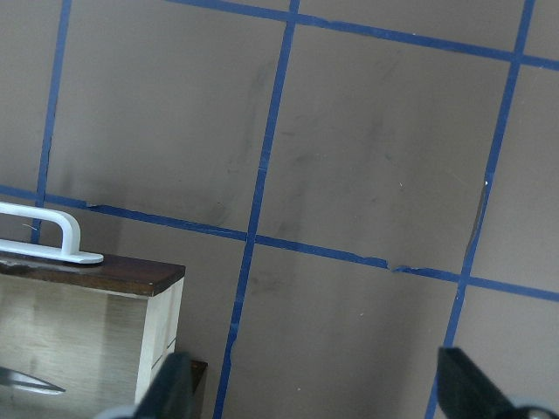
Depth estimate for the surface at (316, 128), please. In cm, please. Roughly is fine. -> 44
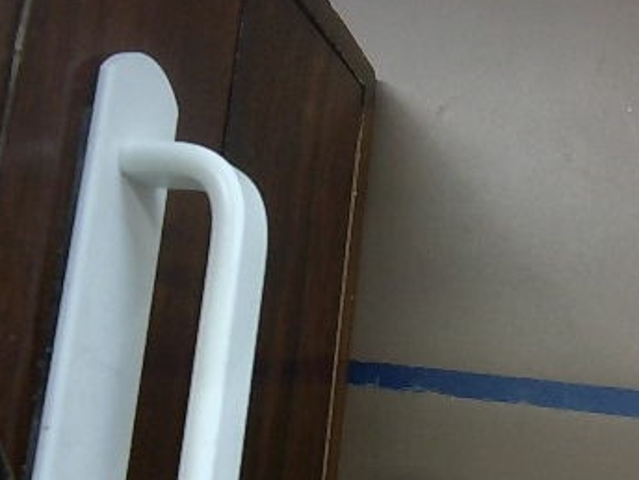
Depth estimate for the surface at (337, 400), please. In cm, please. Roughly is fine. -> 33
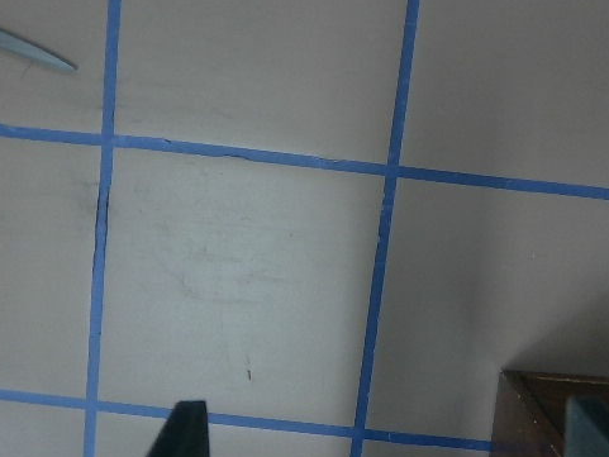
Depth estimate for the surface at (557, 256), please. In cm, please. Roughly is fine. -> 50
